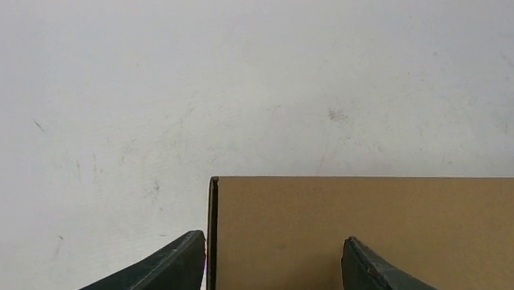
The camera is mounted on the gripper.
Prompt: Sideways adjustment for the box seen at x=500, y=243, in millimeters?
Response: right: 104 millimeters

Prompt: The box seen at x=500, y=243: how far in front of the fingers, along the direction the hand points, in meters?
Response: 0.011 meters

